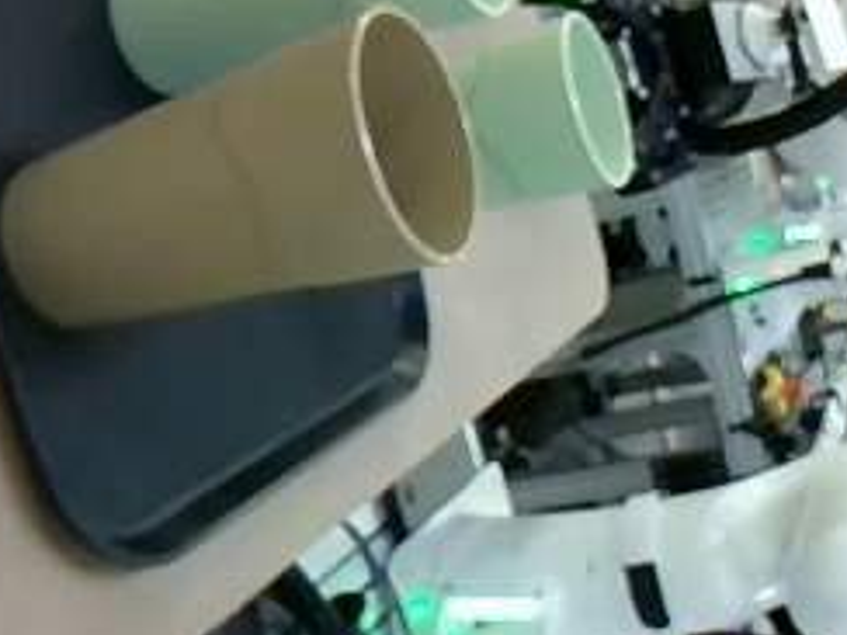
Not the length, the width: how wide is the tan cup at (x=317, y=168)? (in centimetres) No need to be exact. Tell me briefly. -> The tan cup at (x=317, y=168) has a width of 7cm.
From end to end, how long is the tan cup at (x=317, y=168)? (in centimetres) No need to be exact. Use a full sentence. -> Based on the photo, the length of the tan cup at (x=317, y=168) is estimated at 17cm.
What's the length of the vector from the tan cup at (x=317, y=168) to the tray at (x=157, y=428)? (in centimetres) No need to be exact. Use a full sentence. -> The distance from the tan cup at (x=317, y=168) to the tray at (x=157, y=428) is 17cm.
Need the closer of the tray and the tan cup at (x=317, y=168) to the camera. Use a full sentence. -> Of the tray and the tan cup at (x=317, y=168), the shallower in depth is the tan cup.
